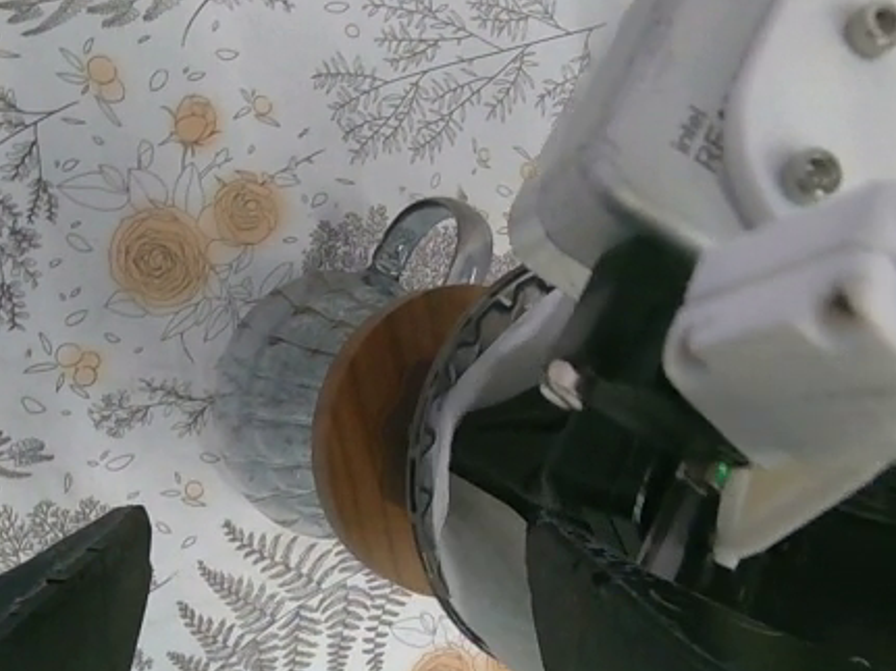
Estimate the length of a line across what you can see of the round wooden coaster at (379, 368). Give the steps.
Real size ≈ 8.1 cm
Edges: (362, 562), (410, 296)
Size in the image = √((410 − 362)² + (562 − 296)²) = 270 px
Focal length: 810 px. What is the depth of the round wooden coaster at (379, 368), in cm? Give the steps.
Distance = focal length × real size / size in the image = 810 × 8.1 / 270 = 24.3 cm
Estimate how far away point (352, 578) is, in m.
0.364
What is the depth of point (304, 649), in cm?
35.6
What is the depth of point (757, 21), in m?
0.085
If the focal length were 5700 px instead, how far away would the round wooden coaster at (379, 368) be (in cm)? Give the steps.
Distance = focal length × real size / size in the image = 5700 × 8.1 / 270 = 171.0 cm
